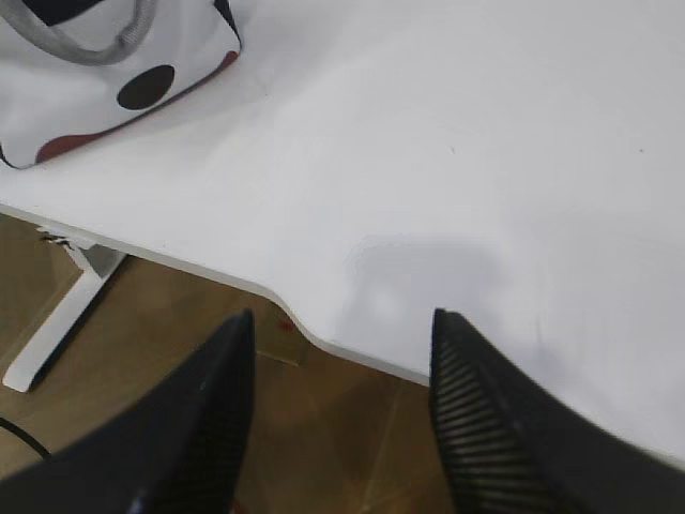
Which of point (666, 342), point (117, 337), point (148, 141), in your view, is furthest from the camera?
point (117, 337)

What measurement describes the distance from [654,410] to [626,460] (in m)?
0.303

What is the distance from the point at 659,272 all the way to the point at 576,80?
0.208 meters

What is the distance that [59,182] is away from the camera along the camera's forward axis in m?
0.424

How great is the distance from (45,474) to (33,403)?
1.339 m

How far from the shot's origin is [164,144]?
44.8cm

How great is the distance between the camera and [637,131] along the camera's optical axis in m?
0.454

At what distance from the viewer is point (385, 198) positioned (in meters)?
0.411

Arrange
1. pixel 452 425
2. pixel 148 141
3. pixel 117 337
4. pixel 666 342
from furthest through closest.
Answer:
pixel 117 337, pixel 148 141, pixel 666 342, pixel 452 425

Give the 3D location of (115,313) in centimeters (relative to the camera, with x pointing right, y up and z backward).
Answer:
(-57.6, -19.0, -132.4)

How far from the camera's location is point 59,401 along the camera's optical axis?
1182mm

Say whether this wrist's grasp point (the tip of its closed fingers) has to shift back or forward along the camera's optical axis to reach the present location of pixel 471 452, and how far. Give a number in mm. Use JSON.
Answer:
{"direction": "back", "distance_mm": 30}

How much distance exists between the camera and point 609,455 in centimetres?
6.7

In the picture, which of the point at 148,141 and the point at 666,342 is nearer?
the point at 666,342

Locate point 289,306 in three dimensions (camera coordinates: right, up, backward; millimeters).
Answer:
(-38, -47, -358)

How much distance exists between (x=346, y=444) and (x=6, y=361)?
2.642 feet

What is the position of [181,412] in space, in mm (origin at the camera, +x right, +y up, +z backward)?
(-24, -26, -78)

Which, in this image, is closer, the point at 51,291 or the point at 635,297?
the point at 635,297

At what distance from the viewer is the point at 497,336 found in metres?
0.344

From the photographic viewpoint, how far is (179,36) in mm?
442

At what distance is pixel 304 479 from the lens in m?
1.117

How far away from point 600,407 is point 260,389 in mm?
1004

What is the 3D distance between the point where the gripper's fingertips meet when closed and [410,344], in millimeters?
229

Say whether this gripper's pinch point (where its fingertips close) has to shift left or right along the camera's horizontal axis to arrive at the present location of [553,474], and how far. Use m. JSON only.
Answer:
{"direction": "right", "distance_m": 0.026}

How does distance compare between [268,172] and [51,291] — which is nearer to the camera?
[268,172]

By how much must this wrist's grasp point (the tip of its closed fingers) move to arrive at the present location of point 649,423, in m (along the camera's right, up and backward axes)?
(0.181, -0.084, -0.192)
